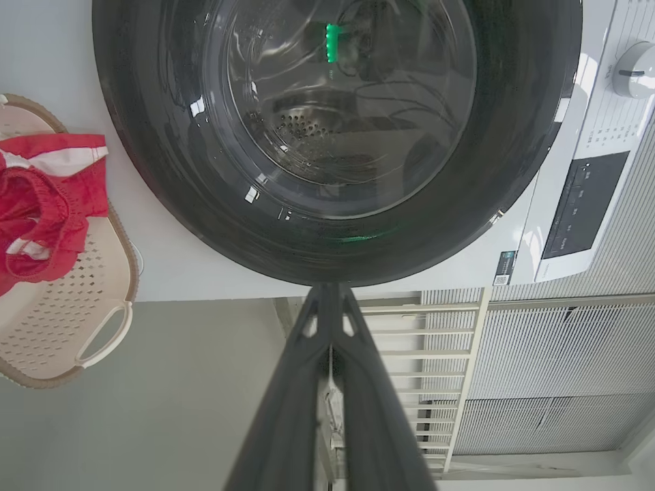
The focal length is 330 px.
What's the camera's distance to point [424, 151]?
459 millimetres.

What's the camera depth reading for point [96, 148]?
434 millimetres.

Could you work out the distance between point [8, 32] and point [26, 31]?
30 millimetres.

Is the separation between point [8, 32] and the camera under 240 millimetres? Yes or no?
No.

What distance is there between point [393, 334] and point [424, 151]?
1690 millimetres.

